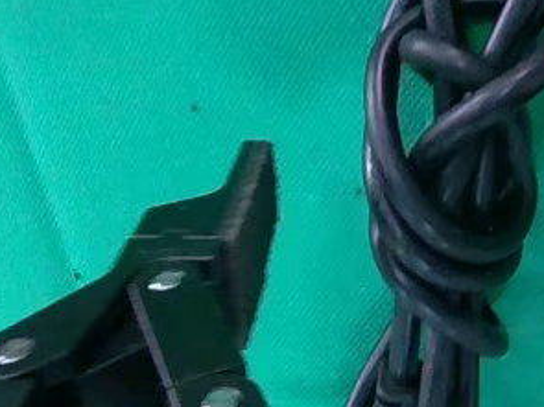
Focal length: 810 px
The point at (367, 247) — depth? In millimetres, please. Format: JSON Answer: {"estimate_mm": 216}
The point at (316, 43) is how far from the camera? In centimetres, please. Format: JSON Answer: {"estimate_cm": 19.9}
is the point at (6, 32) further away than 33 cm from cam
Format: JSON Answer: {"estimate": false}
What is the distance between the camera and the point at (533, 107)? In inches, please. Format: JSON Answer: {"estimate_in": 7.1}
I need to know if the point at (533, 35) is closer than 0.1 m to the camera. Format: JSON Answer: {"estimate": false}
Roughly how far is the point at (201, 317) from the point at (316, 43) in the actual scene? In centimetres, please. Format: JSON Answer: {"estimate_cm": 10.5}
